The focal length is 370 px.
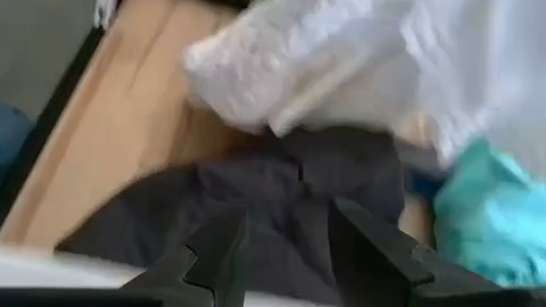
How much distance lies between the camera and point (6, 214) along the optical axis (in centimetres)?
32.9

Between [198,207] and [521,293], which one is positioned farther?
[198,207]

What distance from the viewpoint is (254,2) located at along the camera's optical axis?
55.3 cm

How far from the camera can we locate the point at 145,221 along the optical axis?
29.4cm

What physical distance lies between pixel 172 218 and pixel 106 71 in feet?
0.783

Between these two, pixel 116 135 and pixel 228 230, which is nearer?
pixel 228 230

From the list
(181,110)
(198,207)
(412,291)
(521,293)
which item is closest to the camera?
(521,293)

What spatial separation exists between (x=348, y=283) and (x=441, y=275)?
1.37 inches

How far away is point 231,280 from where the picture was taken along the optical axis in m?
0.083

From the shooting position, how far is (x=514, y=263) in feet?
1.217

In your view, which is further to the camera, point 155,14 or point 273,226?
point 155,14

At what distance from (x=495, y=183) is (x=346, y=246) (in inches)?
15.52

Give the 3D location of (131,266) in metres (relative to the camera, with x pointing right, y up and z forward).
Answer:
(-0.110, -0.088, 0.280)

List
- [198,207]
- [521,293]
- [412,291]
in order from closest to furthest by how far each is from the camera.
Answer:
[521,293]
[412,291]
[198,207]

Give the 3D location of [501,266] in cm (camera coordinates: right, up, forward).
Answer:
(22.1, -11.0, 36.9)

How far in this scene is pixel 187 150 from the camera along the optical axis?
417 mm

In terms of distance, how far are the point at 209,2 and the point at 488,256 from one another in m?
0.484

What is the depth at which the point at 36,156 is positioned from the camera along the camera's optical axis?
366 mm

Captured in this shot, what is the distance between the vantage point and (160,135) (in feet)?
1.370

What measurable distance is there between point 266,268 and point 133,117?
0.231m

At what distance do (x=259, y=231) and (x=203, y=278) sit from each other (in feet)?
0.938

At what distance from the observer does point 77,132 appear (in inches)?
15.42

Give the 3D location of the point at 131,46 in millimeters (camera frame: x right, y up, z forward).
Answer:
(-186, 141, 470)
